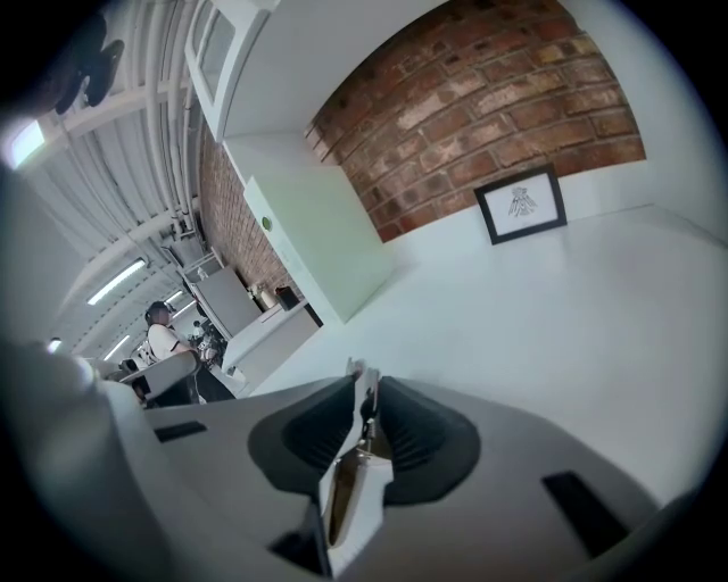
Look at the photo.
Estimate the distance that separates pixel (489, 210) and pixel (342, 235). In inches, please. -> 11.6 inches
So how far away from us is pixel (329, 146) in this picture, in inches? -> 17.4 inches
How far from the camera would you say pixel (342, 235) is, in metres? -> 0.356 metres
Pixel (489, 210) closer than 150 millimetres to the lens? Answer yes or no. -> no
